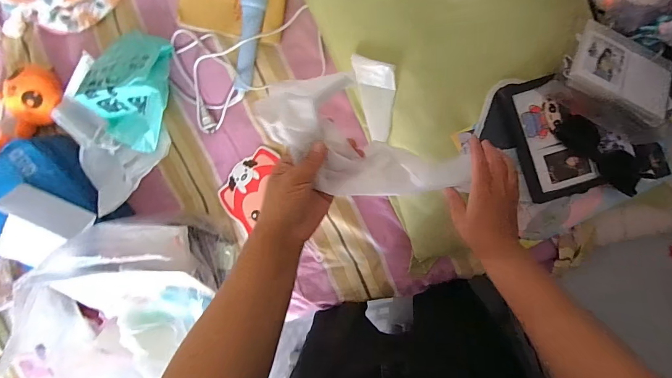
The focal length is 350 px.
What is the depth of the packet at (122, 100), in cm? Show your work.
Edges: (144, 33), (119, 144)
True size ≈ 21.2 cm
Size in pixels = √((144 − 119)² + (144 − 33)²) = 114 px
Depth = focal length × true size ÷ size in pixels = 350 × 21.2 ÷ 114 = 65.1 cm
